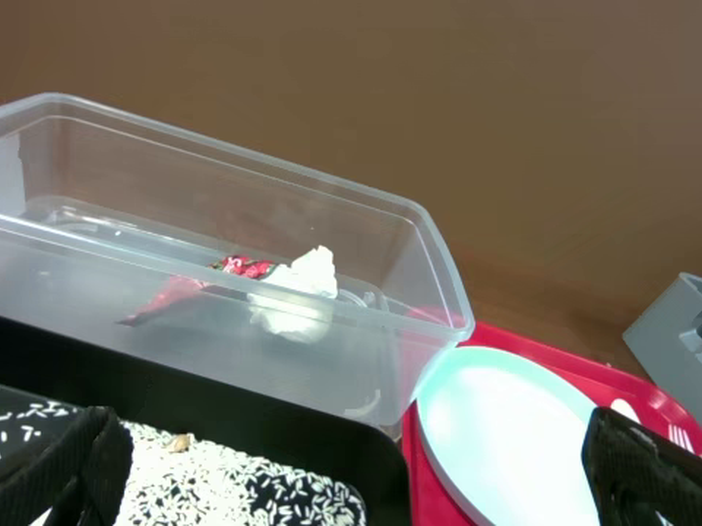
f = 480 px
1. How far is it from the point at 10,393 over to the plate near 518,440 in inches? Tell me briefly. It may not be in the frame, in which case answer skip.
Roughly 13.1 inches.
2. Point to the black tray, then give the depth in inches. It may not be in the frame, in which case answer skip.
155,420, 10.5 inches
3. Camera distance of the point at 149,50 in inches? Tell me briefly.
About 20.7 inches from the camera.
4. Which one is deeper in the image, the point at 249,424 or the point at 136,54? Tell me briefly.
The point at 136,54 is further.
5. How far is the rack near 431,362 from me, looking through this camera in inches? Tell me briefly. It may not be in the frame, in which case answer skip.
skip
